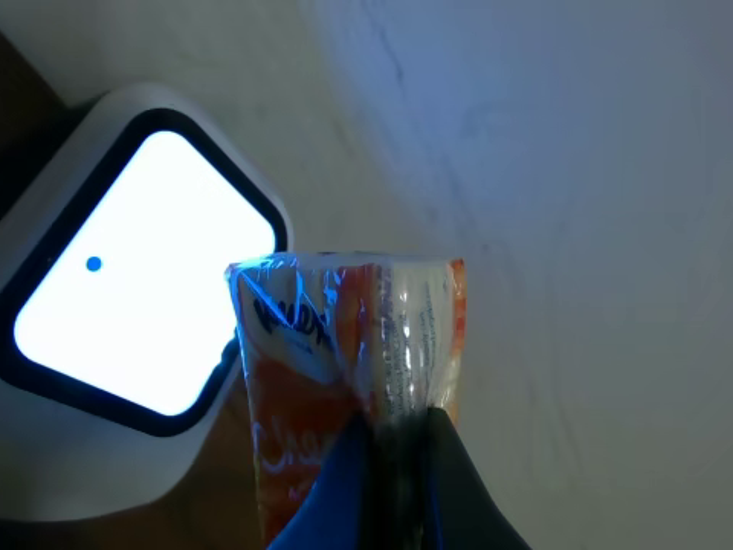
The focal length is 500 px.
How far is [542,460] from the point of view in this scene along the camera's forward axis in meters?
0.380

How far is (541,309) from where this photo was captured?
25.8cm

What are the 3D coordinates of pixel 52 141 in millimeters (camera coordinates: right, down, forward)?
(-81, -35, 131)

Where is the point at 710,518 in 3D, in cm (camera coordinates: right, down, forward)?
(29.5, 20.8, 40.7)

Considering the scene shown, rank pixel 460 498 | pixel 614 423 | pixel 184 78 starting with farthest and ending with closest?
1. pixel 614 423
2. pixel 184 78
3. pixel 460 498

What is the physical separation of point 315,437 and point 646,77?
16.1 centimetres

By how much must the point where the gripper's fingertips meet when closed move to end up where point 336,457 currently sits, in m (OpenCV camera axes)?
(-0.009, -0.007, -0.021)

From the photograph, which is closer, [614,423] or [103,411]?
[103,411]

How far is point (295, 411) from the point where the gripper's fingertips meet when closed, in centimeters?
2.1

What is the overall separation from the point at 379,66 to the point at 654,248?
145mm

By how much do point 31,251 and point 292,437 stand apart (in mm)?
78

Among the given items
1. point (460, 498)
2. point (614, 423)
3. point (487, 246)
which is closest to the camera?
point (460, 498)

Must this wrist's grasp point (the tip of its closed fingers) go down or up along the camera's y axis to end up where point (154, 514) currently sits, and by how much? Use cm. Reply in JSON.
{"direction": "down", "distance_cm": 7.1}

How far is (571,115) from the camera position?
0.590 ft

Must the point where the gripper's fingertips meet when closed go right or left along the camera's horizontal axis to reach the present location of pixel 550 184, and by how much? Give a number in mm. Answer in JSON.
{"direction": "right", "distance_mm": 72}

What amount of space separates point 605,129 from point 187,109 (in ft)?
0.483

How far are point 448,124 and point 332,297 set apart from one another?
4.84 inches

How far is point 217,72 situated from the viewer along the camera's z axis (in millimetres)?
193

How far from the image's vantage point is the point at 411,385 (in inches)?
3.55

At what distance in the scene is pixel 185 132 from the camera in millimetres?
152

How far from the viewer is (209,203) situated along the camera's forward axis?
162mm

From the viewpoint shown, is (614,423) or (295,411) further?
(614,423)

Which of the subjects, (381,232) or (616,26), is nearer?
(616,26)

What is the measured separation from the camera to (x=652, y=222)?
207 mm

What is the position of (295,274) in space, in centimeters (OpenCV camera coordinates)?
(-1.4, 0.0, 9.7)

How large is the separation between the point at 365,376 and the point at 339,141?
138 mm

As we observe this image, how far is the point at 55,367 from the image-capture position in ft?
0.424
